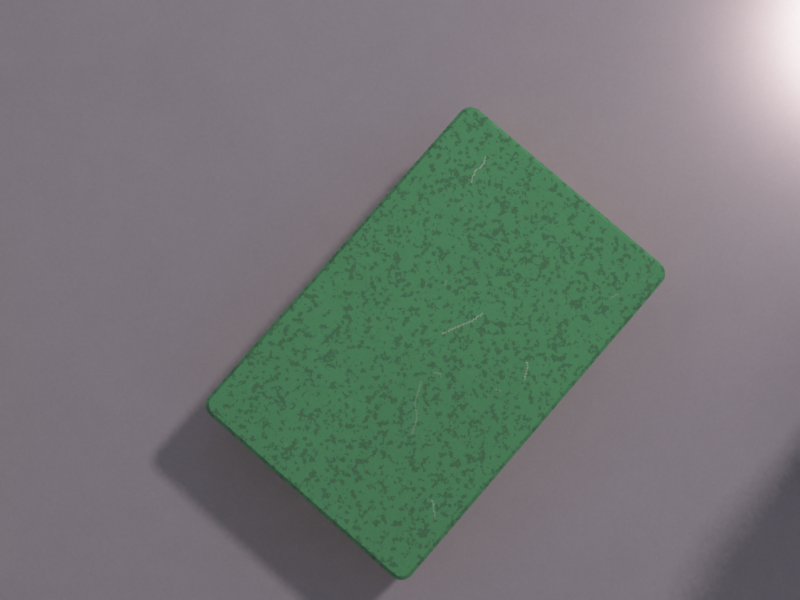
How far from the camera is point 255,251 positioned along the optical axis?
1.276ft

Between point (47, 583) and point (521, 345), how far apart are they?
0.496ft

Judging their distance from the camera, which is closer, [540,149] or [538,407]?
[538,407]

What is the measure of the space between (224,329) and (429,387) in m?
0.069

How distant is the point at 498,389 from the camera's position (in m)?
0.354

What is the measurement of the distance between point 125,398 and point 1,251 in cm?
5.7

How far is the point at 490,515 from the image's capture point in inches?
14.97

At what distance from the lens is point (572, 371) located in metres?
0.355

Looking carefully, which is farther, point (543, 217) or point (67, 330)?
point (67, 330)

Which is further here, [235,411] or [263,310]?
[263,310]

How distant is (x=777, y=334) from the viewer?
0.386m

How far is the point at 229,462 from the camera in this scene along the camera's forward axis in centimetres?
38.2

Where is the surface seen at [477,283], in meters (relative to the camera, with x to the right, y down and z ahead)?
(0.021, -0.004, 0.357)

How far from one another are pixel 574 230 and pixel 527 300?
0.075 feet

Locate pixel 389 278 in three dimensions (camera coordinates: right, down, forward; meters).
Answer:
(-0.003, -0.006, 0.358)

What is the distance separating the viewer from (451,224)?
35.9 cm

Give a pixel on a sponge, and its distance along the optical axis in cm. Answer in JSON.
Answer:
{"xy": [435, 342], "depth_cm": 35.6}

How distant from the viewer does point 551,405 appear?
35.4cm
